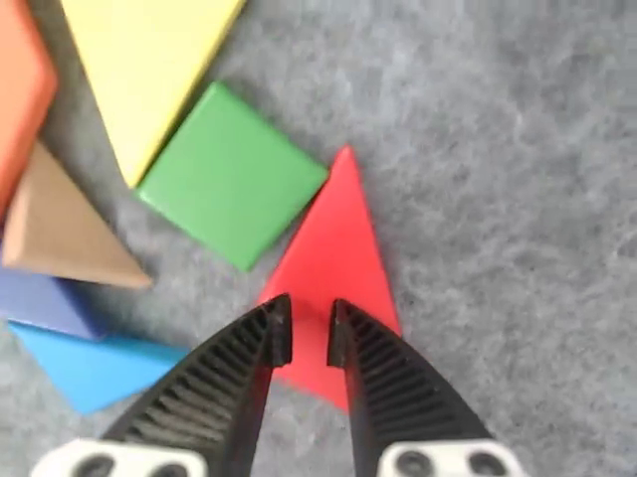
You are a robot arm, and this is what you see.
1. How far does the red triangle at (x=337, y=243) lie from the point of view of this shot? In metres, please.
0.124 metres
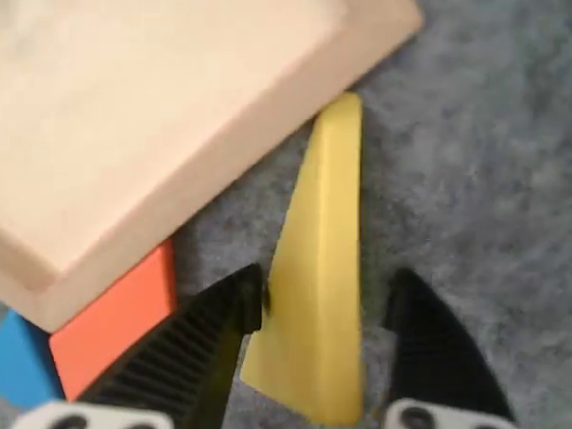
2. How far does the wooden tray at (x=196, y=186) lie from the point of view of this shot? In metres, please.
0.104 metres
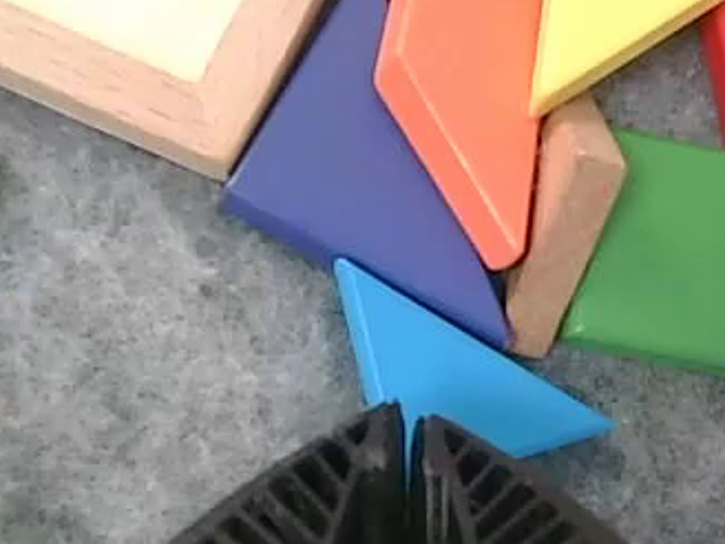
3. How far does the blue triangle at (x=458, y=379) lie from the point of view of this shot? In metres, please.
0.146 metres
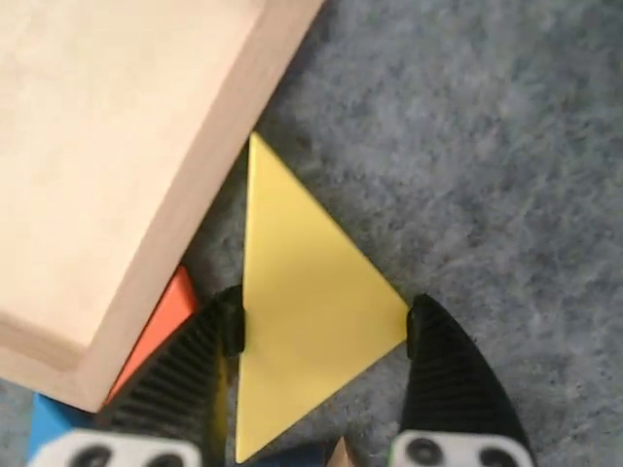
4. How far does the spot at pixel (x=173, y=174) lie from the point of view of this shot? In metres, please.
0.111 metres
